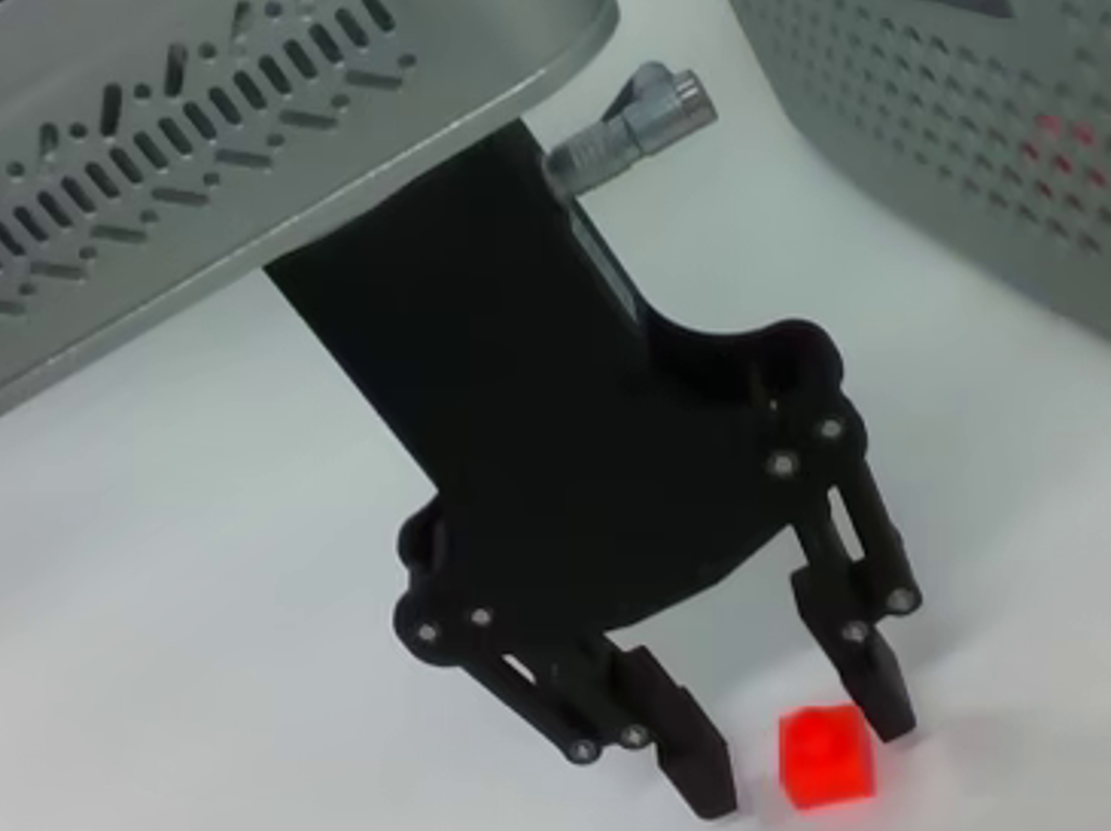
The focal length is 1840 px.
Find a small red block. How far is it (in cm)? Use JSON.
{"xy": [823, 741], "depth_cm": 34.3}
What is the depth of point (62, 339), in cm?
23.1
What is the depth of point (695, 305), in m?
0.498
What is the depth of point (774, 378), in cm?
30.0
